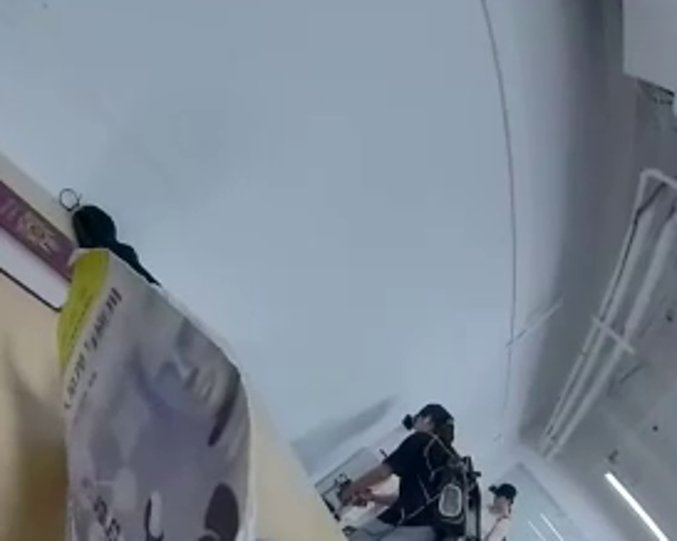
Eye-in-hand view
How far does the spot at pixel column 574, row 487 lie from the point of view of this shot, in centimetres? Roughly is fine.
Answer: Looks like 417 centimetres.
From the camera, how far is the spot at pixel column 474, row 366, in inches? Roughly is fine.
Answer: It's about 105 inches away.
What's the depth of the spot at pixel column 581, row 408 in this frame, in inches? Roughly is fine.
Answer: The spot at pixel column 581, row 408 sits about 142 inches away.
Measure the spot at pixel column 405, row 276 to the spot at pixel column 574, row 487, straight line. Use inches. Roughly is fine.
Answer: About 182 inches, straight-line.
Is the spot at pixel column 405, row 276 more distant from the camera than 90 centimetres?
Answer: Yes
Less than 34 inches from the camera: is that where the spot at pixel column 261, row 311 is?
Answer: No
